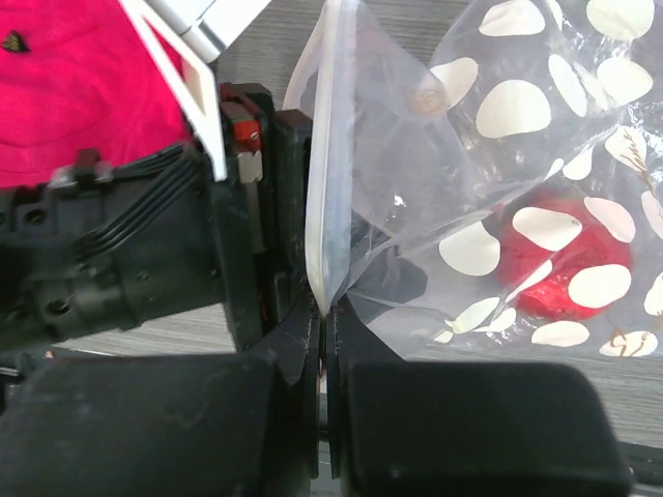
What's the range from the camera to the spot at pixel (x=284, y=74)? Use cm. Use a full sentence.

The z-distance from the camera to the spot at pixel (x=284, y=74) is 28.9 centimetres.

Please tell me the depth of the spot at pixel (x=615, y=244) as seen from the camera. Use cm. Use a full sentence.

From the lens, the spot at pixel (x=615, y=244) is about 25.8 centimetres away.

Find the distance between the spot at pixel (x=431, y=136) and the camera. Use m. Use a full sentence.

In this image, the depth of the spot at pixel (x=431, y=136) is roughly 0.267 metres.

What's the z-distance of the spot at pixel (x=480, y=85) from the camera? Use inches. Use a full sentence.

From the lens, the spot at pixel (x=480, y=85) is about 10.3 inches away.

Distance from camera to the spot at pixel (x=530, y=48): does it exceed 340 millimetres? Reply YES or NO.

NO

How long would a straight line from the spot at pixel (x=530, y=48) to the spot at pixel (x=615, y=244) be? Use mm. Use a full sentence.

The segment joining the spot at pixel (x=530, y=48) and the spot at pixel (x=615, y=244) has a length of 137 millimetres.

